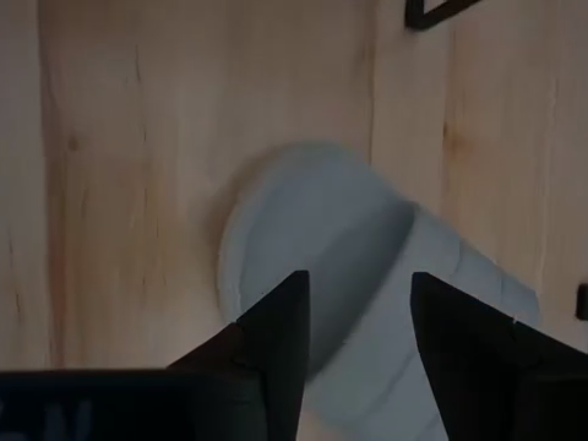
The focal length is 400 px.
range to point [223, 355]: 6.3 centimeters
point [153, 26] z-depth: 16.9 centimeters
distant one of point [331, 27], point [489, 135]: Point [489, 135]
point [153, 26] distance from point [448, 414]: 17.5 centimeters
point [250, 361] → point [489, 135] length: 23.9 centimeters
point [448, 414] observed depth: 8.0 centimeters
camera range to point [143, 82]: 16.8 centimeters
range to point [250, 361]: 6.1 centimeters
